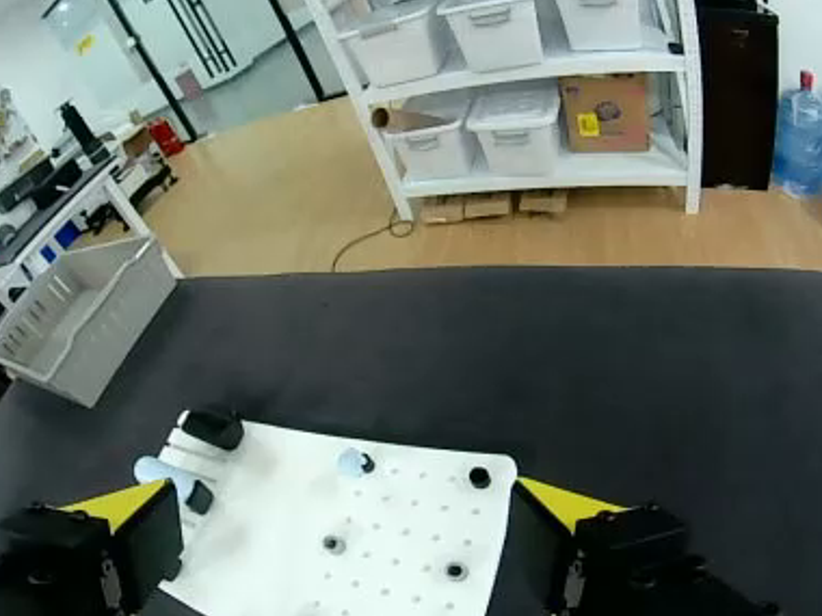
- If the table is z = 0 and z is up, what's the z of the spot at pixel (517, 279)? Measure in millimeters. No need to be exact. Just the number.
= 0
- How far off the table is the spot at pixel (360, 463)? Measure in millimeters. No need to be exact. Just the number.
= 16
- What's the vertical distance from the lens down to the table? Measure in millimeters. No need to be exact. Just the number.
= 271
